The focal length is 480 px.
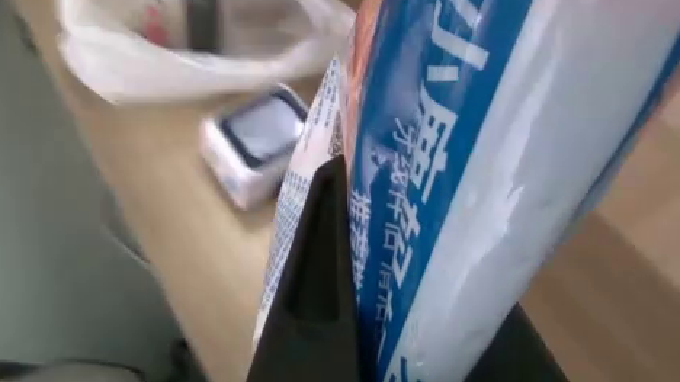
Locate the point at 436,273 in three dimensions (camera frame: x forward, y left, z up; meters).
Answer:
(0.062, -0.013, -0.011)

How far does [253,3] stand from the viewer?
665mm

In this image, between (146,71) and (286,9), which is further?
(286,9)

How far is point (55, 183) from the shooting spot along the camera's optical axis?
1306mm

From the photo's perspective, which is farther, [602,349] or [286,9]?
[286,9]

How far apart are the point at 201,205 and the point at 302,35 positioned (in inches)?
12.26

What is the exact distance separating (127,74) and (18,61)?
1353 millimetres

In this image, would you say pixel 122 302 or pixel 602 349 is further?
pixel 122 302

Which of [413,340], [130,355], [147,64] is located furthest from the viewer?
[130,355]

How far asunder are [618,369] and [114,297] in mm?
1066

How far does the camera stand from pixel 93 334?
108.2 centimetres

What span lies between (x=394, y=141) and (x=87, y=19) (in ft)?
1.92

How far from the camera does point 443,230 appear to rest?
0.06 m

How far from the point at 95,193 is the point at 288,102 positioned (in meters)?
1.00

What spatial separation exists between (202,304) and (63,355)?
2.701 ft

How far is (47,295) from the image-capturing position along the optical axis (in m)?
1.12

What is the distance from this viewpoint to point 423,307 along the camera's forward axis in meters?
0.06

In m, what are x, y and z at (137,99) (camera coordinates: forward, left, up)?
(0.566, 0.242, 0.110)

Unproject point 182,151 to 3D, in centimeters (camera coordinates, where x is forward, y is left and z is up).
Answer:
(54.5, 18.1, 4.5)

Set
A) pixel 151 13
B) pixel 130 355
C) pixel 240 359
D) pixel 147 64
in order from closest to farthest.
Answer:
1. pixel 240 359
2. pixel 147 64
3. pixel 151 13
4. pixel 130 355

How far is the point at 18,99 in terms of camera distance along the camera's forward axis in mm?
1466

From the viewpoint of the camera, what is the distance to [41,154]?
1.35m

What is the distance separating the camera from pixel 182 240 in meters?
0.48
